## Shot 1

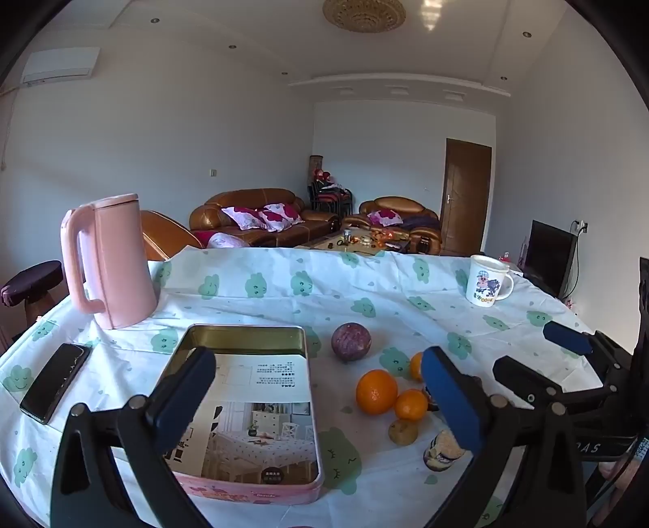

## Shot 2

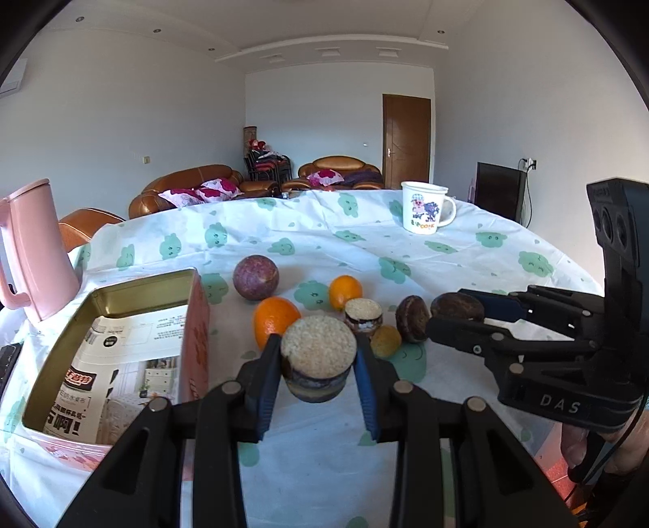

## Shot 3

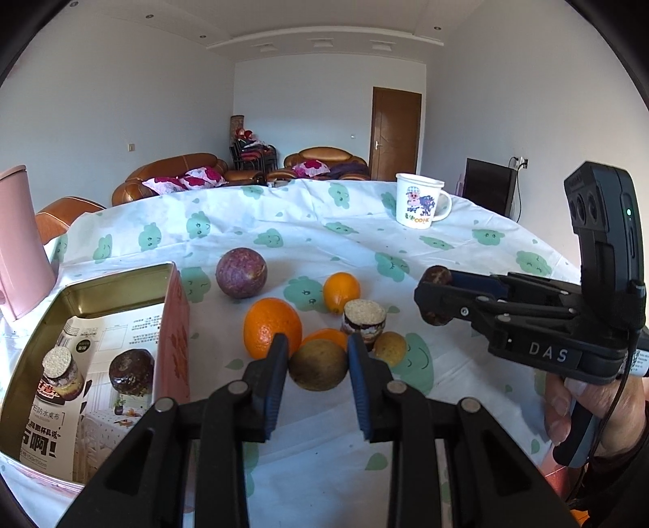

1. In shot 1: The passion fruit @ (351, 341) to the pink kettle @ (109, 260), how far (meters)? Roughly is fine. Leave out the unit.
0.4
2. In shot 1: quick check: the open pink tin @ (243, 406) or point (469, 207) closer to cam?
open pink tin @ (243, 406)
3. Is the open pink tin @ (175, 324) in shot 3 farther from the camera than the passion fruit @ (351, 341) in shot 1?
no
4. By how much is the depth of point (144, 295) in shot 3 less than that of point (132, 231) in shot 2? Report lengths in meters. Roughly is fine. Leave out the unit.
0.2
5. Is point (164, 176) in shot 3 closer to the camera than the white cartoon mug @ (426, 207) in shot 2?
no
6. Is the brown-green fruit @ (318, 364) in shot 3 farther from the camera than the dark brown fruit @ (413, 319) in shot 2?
no
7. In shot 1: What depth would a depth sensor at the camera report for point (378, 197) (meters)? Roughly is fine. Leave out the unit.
4.3
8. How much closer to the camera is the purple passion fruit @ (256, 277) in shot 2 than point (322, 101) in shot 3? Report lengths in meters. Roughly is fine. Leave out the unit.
3.3
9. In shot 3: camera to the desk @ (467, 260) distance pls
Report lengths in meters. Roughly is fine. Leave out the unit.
0.3
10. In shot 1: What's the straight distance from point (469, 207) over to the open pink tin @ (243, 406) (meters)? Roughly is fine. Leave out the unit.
4.6
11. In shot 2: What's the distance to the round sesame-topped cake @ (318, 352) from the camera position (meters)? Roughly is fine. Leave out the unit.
0.1
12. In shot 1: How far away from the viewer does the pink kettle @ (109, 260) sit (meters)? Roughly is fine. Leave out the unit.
0.3
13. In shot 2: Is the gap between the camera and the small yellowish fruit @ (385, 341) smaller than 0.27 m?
yes
